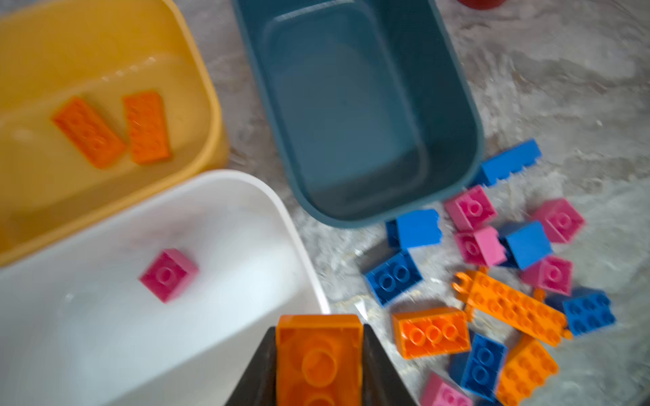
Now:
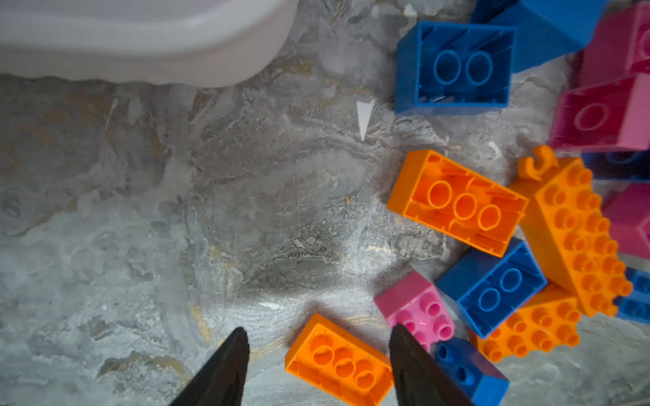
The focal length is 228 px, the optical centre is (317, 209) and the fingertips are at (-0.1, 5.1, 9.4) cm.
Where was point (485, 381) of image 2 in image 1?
out of view
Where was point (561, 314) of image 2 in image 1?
[534, 354]
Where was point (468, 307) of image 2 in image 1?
[470, 384]
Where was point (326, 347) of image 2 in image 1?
out of view
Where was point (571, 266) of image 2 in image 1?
[518, 325]
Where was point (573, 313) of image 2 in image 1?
[539, 352]
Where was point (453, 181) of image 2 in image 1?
[419, 326]
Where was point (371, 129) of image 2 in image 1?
[369, 313]
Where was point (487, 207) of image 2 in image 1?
[445, 327]
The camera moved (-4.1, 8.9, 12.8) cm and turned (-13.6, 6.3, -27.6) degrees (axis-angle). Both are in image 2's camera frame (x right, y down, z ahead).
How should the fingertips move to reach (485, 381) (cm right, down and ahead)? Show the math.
In image 1: out of view, so can't triangulate
Depth by eye: about 12.6 cm
Right of the camera: about 9.4 cm
Down from the camera: about 8.9 cm
Offset = (right, down, depth) - fingertips = (9.4, 8.9, 12.6) - (-0.1, 5.1, 9.4) = (9.5, 3.8, 3.2) cm
Between the fingers? no
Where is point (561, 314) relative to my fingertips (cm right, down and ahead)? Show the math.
In image 1: (534, 354)
Lens distortion: small
With the camera's turn undone = (534, 354) rotated by (13.6, -6.3, 27.6) degrees = (407, 341)
Parallax in x = 407 - 561 = -154 px
Pixels from centre = 407 - 317 = 90 px
Depth = (focal length * move right - pixels from centre * move ahead) / parallax = (228 * (-4.1) - 90 * 12.8) / (-154) = (-934.8 - 1152) / (-154) = -2086.8 / (-154) = 13.6 cm
Right of the camera: about 14.6 cm
Down from the camera: about 5.8 cm
Offset = (right, down, depth) - fingertips = (14.6, 5.8, 13.6) - (-0.1, 5.1, 9.4) = (14.7, 0.7, 4.2) cm
Between the fingers? no
